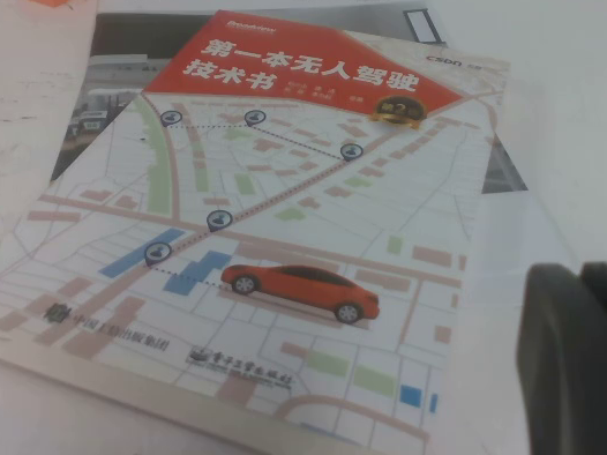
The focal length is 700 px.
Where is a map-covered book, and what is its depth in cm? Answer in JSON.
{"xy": [240, 269], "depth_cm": 26.0}
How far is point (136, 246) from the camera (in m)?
0.271
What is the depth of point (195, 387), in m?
0.225
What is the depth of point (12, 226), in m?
0.291
